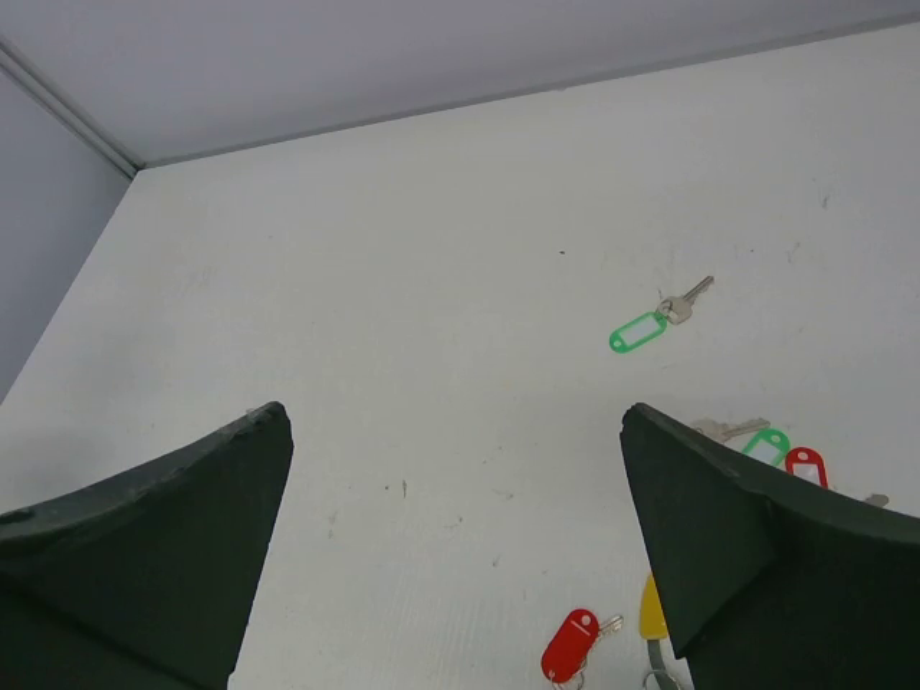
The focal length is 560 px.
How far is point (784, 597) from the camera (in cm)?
7.6
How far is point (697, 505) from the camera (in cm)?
10.3
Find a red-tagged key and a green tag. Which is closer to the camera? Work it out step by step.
Red-tagged key: at (567, 653), depth ≈ 35.5 cm
Green tag: at (643, 329), depth ≈ 45.2 cm
Depths: 35.5 < 45.2
Answer: red-tagged key
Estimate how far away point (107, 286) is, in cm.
76.6
